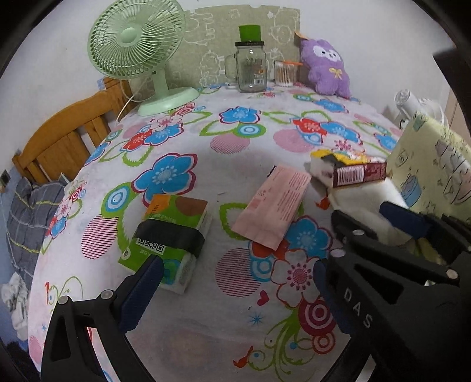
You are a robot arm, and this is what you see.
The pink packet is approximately 1.5 inches in width.
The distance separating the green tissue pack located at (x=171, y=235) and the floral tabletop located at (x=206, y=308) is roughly 2.2 inches.
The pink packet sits 5.8 inches from the camera.
